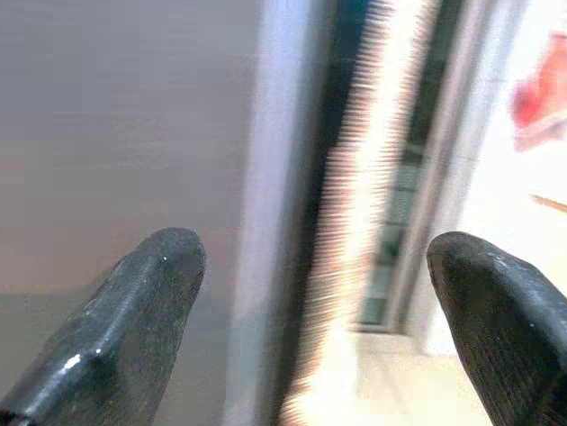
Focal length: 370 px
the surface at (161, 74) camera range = 9.7 cm
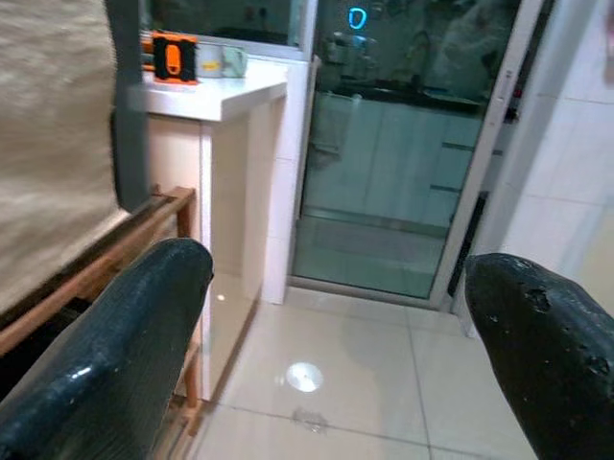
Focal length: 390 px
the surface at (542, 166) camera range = 101.5 cm
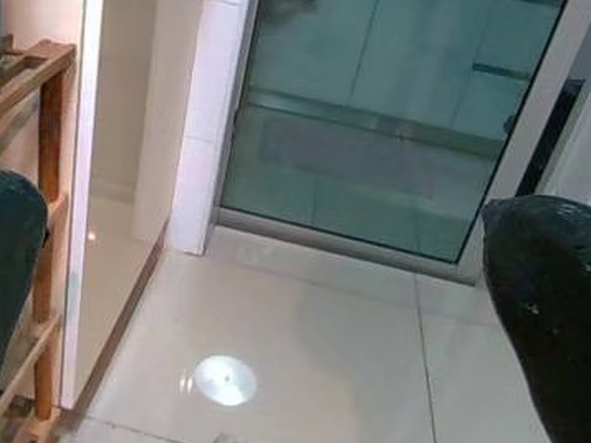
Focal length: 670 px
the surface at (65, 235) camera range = 74.3 cm
